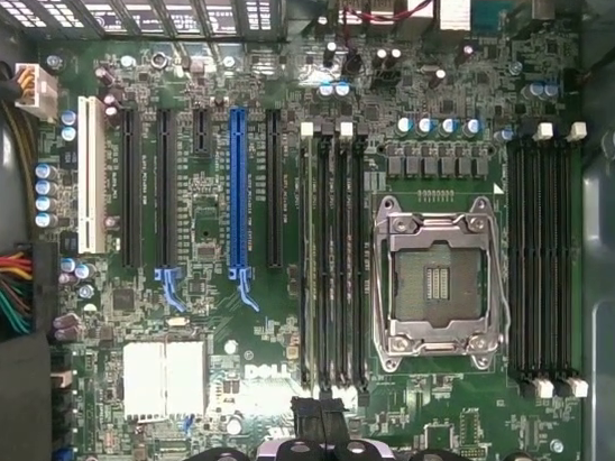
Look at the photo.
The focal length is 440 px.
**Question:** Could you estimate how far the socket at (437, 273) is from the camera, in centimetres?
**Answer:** 26.3 centimetres

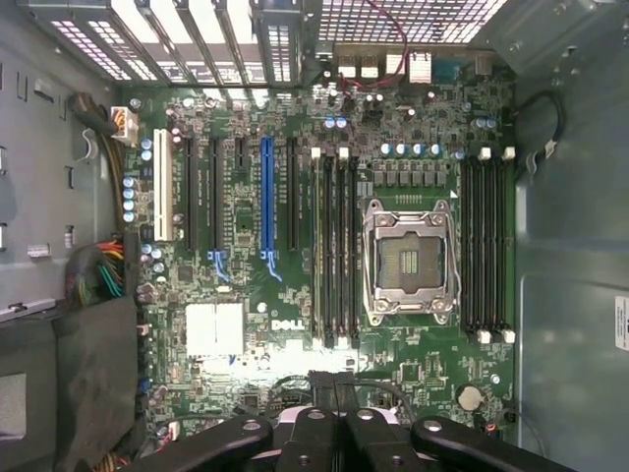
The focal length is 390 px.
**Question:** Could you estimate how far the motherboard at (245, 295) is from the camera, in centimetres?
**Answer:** 31.8 centimetres

